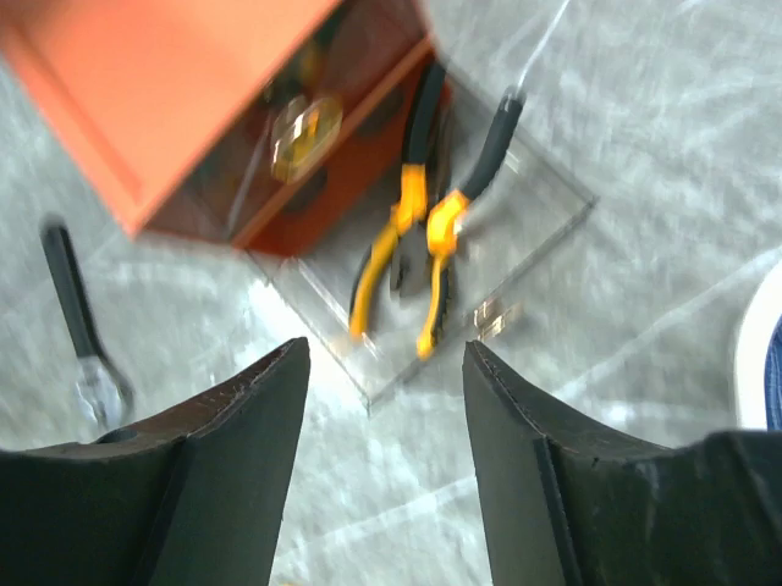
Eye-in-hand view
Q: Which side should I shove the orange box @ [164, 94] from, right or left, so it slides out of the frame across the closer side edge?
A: Right.
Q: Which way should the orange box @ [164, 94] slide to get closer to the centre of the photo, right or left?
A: Right.
